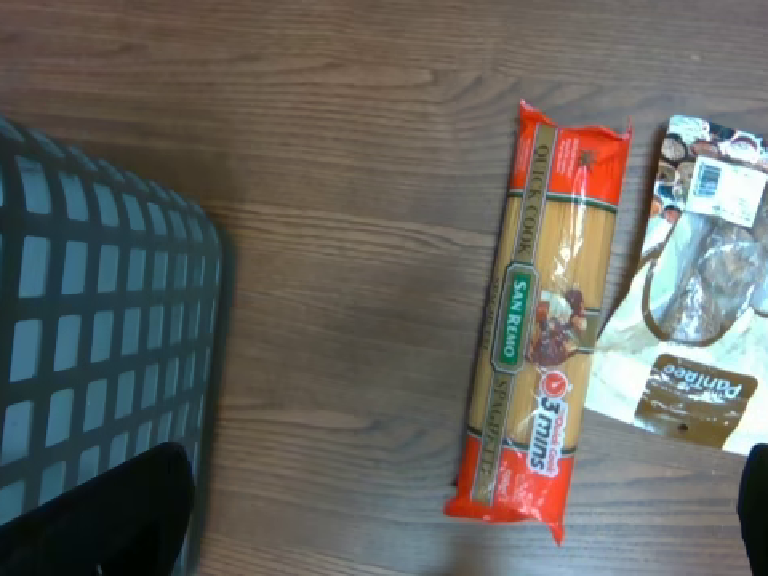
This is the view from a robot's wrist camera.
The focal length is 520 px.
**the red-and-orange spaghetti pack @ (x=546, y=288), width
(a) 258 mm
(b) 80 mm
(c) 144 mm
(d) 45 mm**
(b)

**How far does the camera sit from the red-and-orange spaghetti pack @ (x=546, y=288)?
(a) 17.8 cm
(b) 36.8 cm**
(b)

